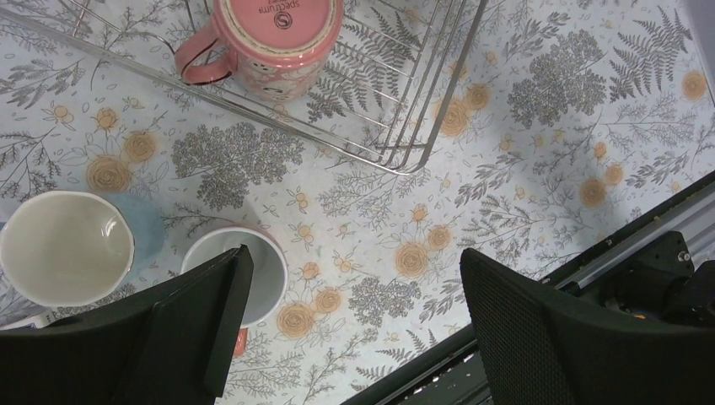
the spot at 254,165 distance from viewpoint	38cm
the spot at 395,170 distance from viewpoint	41cm
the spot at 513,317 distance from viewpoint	10cm
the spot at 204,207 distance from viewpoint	37cm
